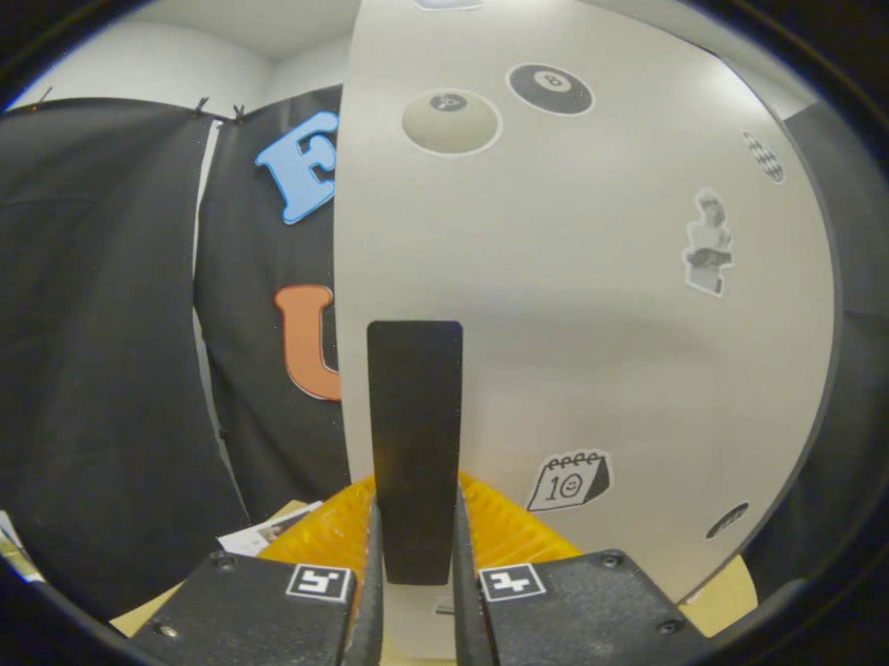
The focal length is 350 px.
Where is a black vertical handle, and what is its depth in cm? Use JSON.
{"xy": [414, 348], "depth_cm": 11.5}
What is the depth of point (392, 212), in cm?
15.2
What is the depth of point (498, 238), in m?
0.148
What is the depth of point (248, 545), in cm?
47.2
